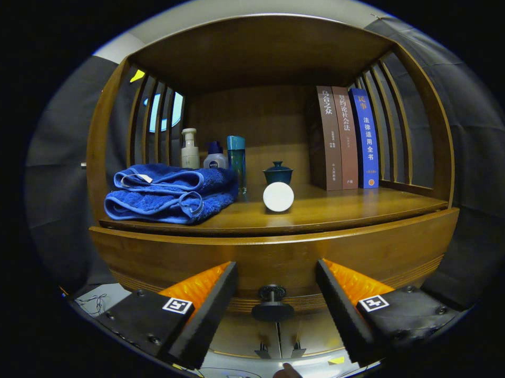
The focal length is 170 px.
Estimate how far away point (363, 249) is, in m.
0.14
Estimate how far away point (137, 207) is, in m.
0.16
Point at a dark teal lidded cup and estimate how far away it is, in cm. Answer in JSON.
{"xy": [278, 172], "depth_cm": 37.7}
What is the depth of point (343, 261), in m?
0.14
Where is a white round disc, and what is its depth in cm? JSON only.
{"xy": [278, 197], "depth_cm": 19.7}
